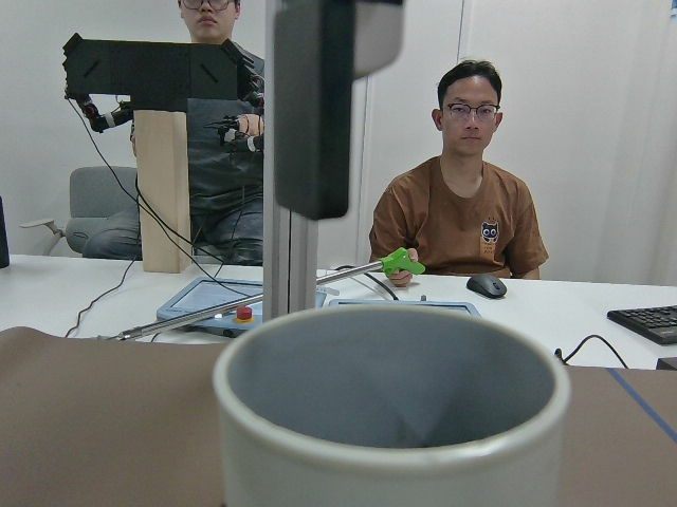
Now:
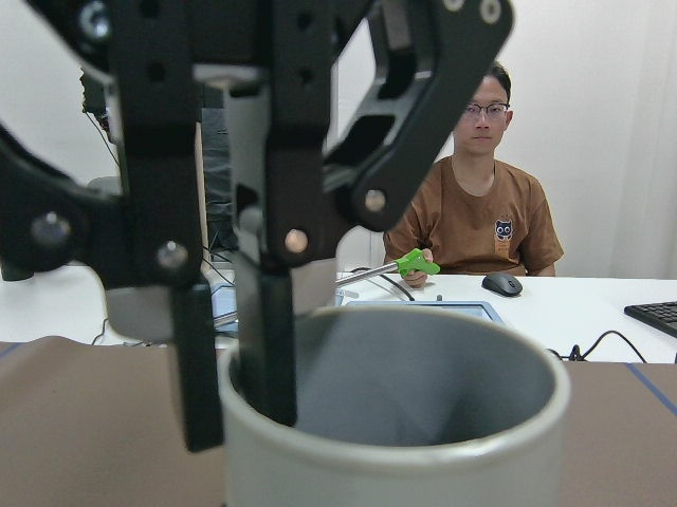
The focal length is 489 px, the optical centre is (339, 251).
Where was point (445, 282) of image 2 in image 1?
[430, 282]
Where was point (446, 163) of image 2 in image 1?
[435, 163]
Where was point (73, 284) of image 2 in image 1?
[50, 275]
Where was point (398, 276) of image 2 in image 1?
[382, 275]
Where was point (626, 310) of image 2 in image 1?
[609, 314]
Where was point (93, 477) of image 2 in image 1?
[53, 475]
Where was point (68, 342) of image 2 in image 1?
[37, 334]
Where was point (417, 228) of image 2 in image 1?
[403, 228]
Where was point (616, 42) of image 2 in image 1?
[606, 49]
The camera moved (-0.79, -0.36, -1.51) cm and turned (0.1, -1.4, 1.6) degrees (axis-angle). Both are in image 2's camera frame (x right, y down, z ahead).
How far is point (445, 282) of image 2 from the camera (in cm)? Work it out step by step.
Same point in image 1: (430, 282)
Lens distortion: small
Without the rotation = (430, 282) rotated by (-0.1, 1.4, -1.6) degrees = (443, 280)
Parallax in x = 443 − 445 = -2 px, too small to triangulate
Depth ≈ 124.6 cm
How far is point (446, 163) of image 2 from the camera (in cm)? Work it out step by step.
Same point in image 1: (435, 163)
Lens distortion: small
Without the rotation = (435, 163) rotated by (-0.1, 1.4, -1.6) degrees = (445, 161)
Parallax in y = 161 − 163 = -2 px, too small to triangulate
Depth ≈ 149.6 cm
